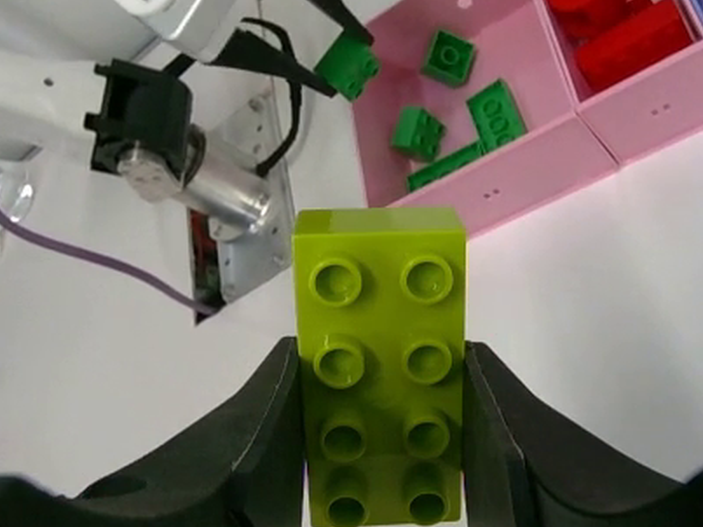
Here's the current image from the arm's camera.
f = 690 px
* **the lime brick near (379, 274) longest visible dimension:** 2.5 in
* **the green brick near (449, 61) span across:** 1.4 in
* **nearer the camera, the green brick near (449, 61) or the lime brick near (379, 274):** The lime brick
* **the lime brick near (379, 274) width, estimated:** 1.2 in
